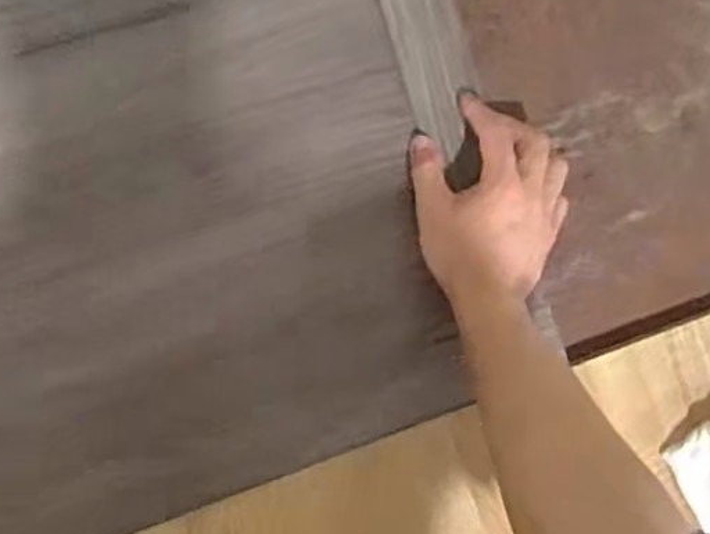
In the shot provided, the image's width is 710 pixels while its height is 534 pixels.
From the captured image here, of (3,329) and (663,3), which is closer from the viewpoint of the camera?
(3,329)

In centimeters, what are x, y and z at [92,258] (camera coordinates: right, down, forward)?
(-18.3, -0.5, 54.2)

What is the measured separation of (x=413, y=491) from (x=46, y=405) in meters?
0.267

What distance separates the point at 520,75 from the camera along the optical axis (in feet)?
2.148

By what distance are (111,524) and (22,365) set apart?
0.417 feet

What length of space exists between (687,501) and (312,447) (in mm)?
294

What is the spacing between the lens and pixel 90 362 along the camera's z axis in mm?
532

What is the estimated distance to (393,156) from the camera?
60.5 cm

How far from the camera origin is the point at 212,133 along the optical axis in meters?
0.571

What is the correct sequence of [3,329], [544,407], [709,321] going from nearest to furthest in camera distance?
[544,407]
[3,329]
[709,321]

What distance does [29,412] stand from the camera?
20.59 inches

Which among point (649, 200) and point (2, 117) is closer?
point (2, 117)

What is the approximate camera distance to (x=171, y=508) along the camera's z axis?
20.86 inches

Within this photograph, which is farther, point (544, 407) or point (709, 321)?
point (709, 321)

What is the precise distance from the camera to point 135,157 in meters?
0.552

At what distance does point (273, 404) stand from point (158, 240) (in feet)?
0.464

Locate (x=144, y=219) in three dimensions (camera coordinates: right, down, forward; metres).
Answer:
(-0.147, -0.031, 0.548)

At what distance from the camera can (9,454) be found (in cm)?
51.5

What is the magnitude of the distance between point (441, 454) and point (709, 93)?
1.210ft

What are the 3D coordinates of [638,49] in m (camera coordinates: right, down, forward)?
(0.221, -0.168, 0.688)

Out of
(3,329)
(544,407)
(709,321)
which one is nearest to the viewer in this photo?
(544,407)

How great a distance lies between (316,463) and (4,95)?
0.338m

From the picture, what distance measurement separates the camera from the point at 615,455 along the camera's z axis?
436mm
